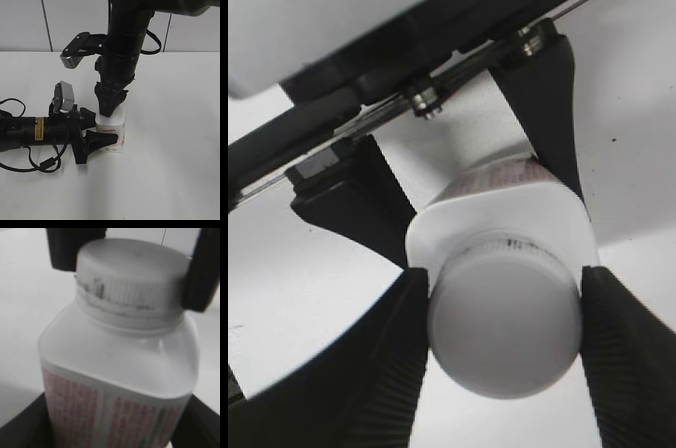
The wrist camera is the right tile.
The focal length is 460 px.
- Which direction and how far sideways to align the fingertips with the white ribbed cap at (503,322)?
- 0.1 centimetres left
